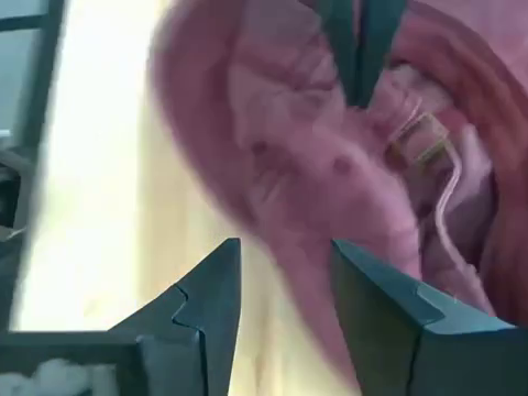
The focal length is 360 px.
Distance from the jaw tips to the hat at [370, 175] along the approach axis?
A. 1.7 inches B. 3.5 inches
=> A. 1.7 inches
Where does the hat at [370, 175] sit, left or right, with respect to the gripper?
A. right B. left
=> A. right
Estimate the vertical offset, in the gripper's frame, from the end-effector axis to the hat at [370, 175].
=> 0.5 inches up
